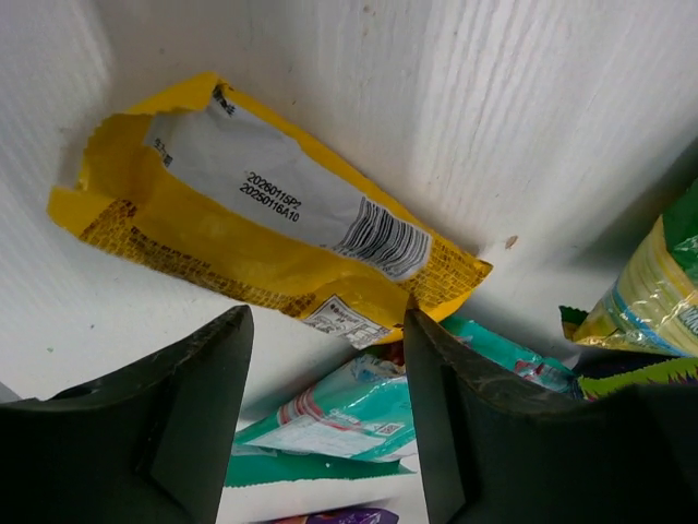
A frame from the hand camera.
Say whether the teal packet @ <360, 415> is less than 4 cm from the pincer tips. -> no
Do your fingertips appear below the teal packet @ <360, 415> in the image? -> No.
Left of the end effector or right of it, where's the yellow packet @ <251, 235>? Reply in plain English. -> Measured against the claw, the yellow packet @ <251, 235> lies left.
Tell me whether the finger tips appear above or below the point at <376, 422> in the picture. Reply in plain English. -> The finger tips appear above the point at <376, 422> in the picture.
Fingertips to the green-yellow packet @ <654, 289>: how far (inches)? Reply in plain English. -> The green-yellow packet @ <654, 289> is located 4.3 in from the end effector's fingertips.
